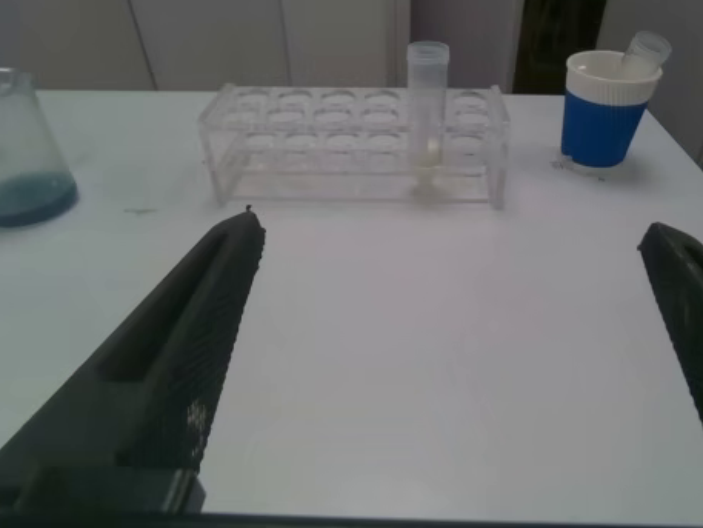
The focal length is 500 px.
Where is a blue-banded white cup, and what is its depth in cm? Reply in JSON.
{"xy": [606, 97], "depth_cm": 40.6}
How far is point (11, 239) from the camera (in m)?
0.377
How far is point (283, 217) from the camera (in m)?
0.398
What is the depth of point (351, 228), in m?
0.387
